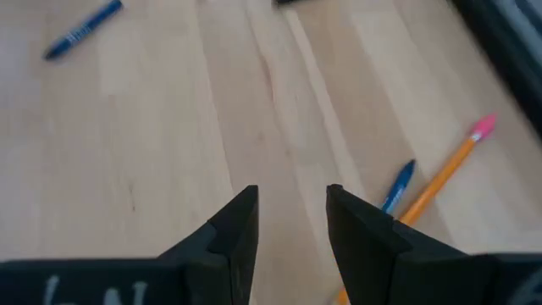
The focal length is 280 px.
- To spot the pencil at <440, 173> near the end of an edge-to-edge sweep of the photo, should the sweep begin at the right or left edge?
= left
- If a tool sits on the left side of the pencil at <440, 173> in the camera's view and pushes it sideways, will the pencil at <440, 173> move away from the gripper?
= yes
